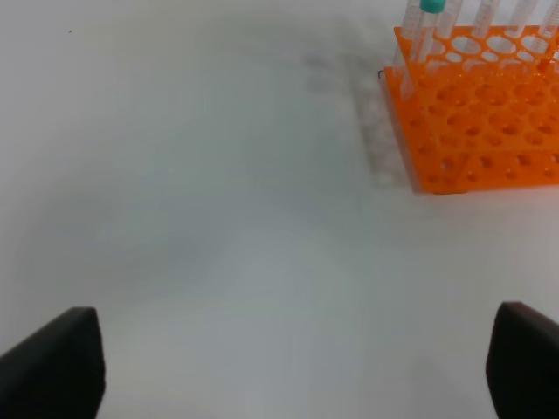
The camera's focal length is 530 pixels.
1. Tell me how much more distant the rack at (480,113) is than the point at (430,380). I need it in meters. Reply in plain English.
Relative to the point at (430,380), the rack at (480,113) is further back by 0.076 m.
2. what is distance of the point at (127,131) to the camera
I need it in meters. Reply in plain English.
Seen from the camera, the point at (127,131) lies at a depth of 0.411 m.
3. What's the distance from my viewpoint to the point at (299,292)? I need it in meters. Reply in plain English.
The z-distance from the camera to the point at (299,292) is 0.340 m.
4. What distance is there between the point at (127,131) and the rack at (480,113)? I need it in meters. Reply in plain English.
The point at (127,131) and the rack at (480,113) are 0.265 m apart.
5. Depth to the point at (231,238), please. I need it in meters. Reply in plain English.
From the lens, the point at (231,238) is about 0.360 m away.
6. I want the one farther from the camera, the point at (430,106) or the point at (119,289). Reply in plain English.
Ranking the point at (430,106) and the point at (119,289) by depth, the farther comes out as the point at (430,106).
7. Can you tell how far the point at (66,124) is from the camera? I need it in meters. Reply in plain English.
Seen from the camera, the point at (66,124) lies at a depth of 0.410 m.
